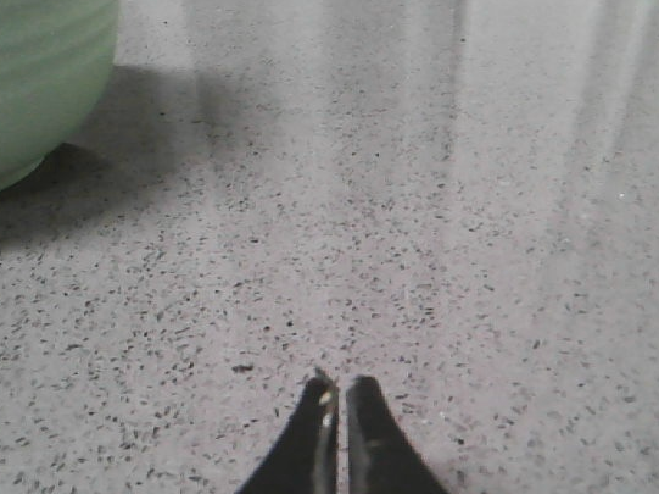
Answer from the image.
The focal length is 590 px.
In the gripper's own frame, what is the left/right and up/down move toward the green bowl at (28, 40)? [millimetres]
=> You'd move 103 mm left and 68 mm up.
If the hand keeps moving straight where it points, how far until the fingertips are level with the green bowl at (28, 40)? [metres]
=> Roughly 0.118 m.
